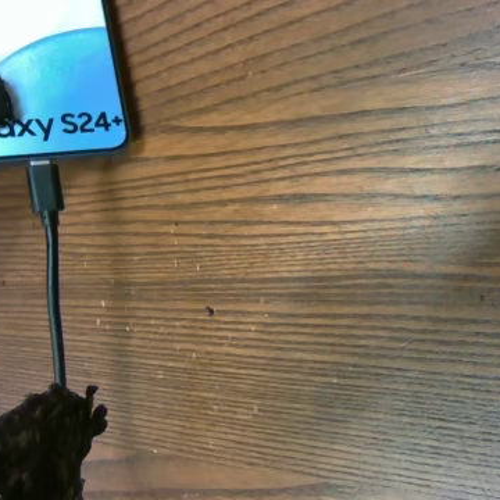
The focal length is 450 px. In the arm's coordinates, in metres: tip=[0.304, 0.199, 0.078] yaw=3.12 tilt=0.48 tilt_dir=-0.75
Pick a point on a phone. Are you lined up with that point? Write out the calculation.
Phone: pixel (34, 40)
Going straight down, the gripper lands at: (390, 314)
Error right in the image ≈ -0.150 m
Error up in the image ≈ 0.111 m
Image right, in the arm's axes = (cos(yaw), sin(yaw)) = (cos(3.12), sin(3.12)) = (-1.000, 0.022)
Image up, in the arm's axes = (-sin(yaw), cos(yaw)) = (-0.022, -1.000)
Move = error right * image right + error up * image up = -0.150 * (-1.000, 0.022) + 0.111 * (-0.022, -1.000) = (0.148, -0.114) m
Target = tip + move = (0.304, 0.199) + (0.148, -0.114) = (0.452, 0.085) m
Length of the move = sqrt(0.148^2 + (-0.114)^2) = 0.187 m
Lined up (within 0.02 m)? 0.187 >= 0.02, so no
